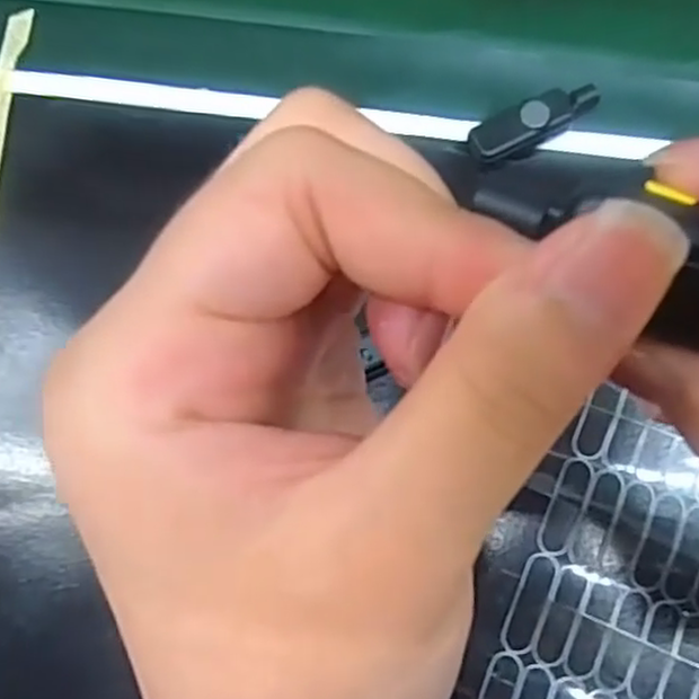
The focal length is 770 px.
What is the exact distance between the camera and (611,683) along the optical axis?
28.3cm

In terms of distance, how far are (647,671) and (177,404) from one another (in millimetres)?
263

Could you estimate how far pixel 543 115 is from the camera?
0.318 meters

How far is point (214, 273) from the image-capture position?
0.306ft

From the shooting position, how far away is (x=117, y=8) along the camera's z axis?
38.6cm

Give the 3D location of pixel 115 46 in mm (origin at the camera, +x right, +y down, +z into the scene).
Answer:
(-98, -132, 372)

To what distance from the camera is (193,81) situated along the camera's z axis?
0.356m

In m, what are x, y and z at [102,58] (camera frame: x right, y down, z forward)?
(-0.103, -0.125, 0.368)

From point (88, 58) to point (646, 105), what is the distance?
0.802 feet

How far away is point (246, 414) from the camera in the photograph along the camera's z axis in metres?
0.100

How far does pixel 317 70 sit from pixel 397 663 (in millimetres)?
303

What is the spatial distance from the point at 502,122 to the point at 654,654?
0.227 m

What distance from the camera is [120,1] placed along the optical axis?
0.388 metres

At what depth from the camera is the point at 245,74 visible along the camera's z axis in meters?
0.353

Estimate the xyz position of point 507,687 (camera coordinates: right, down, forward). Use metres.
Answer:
(0.063, 0.133, 0.289)

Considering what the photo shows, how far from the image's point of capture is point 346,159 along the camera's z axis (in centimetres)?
9.4
